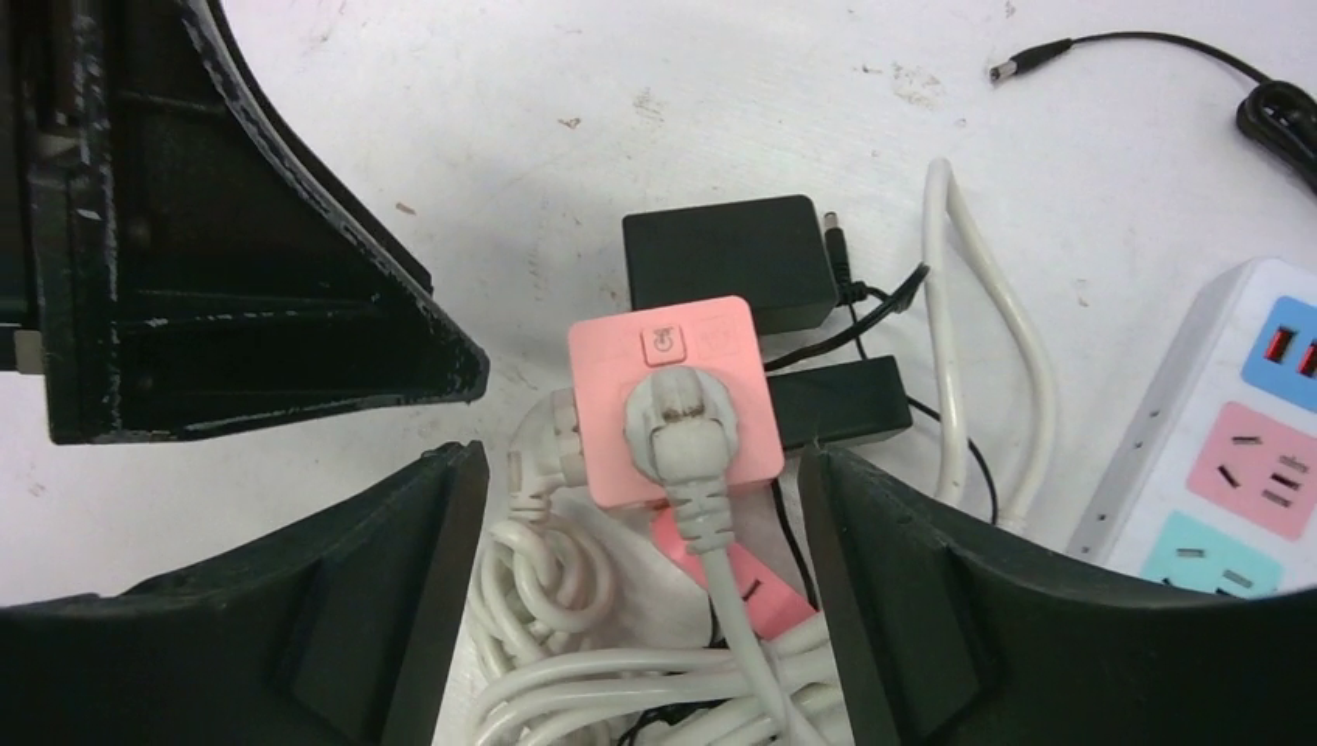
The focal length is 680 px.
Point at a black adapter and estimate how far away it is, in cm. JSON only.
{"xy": [738, 247], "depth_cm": 24.0}
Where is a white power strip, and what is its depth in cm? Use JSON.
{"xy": [1195, 521], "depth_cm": 21.6}
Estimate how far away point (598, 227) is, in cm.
31.2
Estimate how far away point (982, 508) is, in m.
0.26
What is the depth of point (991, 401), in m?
0.26
